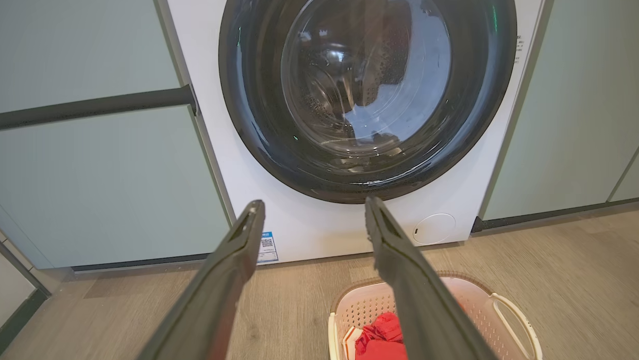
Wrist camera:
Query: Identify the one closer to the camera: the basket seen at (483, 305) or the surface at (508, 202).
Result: basket seen at (483, 305)
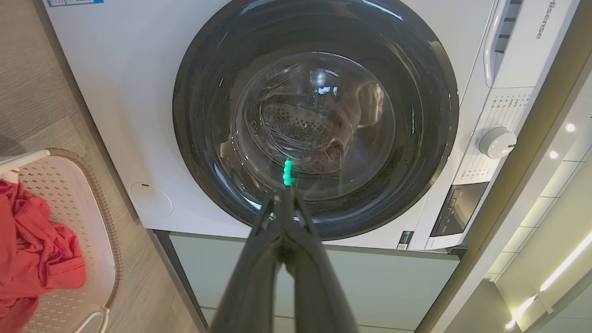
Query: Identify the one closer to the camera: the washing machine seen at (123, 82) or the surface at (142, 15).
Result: surface at (142, 15)
